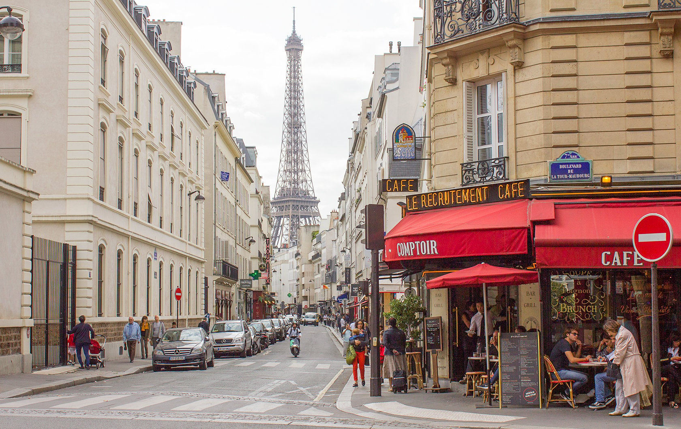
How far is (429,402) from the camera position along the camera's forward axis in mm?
14164

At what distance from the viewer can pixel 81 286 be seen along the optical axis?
2558cm

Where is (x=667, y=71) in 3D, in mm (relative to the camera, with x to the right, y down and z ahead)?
(5999, -2619, 14539)

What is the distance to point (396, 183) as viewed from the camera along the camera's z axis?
18.1 metres

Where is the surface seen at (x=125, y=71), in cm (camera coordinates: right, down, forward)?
(-839, -556, 3097)

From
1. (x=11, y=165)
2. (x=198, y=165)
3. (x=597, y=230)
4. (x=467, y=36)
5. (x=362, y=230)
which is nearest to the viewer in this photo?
(x=597, y=230)

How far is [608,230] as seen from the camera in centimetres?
1287

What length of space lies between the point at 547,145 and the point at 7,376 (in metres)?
13.5

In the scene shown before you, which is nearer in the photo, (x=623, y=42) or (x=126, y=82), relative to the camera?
(x=623, y=42)

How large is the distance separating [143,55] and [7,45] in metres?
8.45

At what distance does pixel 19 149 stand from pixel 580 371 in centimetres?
1938

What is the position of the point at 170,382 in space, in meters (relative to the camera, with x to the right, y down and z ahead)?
(-4.15, 4.08, 19.30)

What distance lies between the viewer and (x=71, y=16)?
2600 cm

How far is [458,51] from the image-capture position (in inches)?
637

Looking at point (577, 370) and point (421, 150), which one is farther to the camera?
point (421, 150)

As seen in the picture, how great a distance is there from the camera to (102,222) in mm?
27094

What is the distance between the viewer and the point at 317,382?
20.2m

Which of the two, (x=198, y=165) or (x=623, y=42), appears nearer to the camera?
(x=623, y=42)

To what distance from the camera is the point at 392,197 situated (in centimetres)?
3938

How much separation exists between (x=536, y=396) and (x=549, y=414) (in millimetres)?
794

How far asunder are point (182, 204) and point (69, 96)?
17201 mm

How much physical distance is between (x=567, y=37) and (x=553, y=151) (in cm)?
220

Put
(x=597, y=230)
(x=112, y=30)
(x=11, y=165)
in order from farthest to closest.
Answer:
(x=112, y=30)
(x=11, y=165)
(x=597, y=230)
